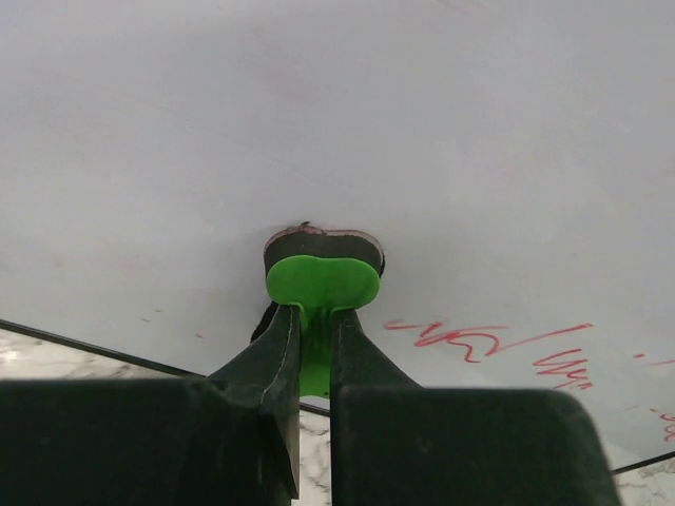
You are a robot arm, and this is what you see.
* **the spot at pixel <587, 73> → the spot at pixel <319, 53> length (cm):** 6.3
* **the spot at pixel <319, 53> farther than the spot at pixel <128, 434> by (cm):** 6.3
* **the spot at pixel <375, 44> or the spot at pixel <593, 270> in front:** spot at pixel <375, 44>
